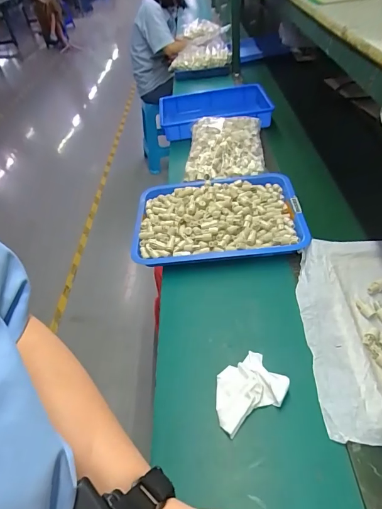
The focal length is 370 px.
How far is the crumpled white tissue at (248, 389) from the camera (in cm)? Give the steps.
Endpoints: (219, 426), (289, 378)
Physical span ≈ 14.6 cm
Span in pixels = sqrt((289 - 219)^2 + (426 - 378)^2) = 85 px
Distance = focal length * physical span / span in pixels = 370 * 14.6 / 85 = 63.6 cm
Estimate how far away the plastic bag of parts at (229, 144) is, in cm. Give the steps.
Endpoints: (185, 163), (265, 163)
Physical span ≈ 26.0 cm
Span in pixels = 265 - 185 = 80 px
Distance = focal length * physical span / span in pixels = 370 * 26.0 / 80 = 120.2 cm
